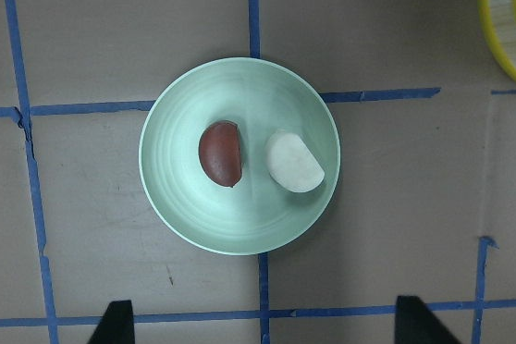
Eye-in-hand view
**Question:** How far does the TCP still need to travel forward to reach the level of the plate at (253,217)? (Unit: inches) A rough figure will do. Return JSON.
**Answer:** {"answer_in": 11}

